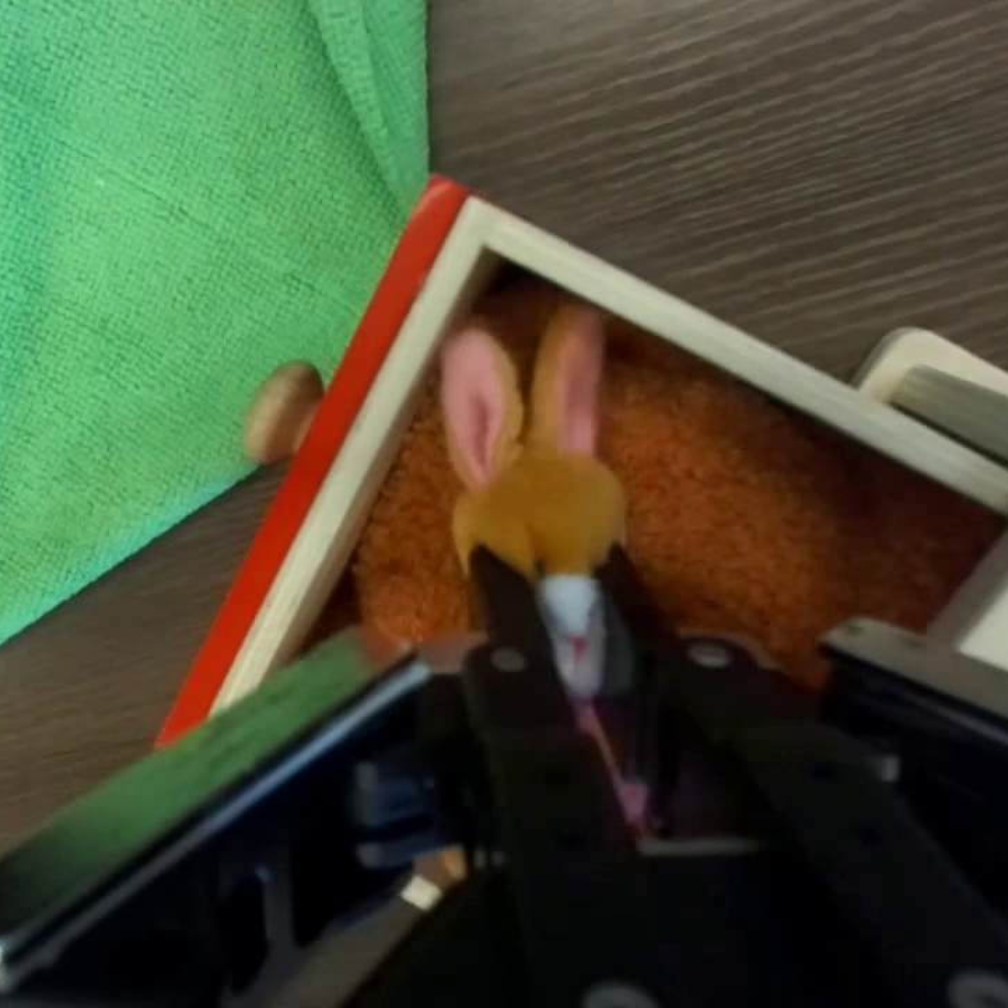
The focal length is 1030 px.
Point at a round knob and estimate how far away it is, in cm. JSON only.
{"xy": [286, 401], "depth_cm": 23.2}
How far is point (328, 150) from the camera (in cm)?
24.0
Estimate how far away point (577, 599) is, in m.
0.15
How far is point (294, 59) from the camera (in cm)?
23.5
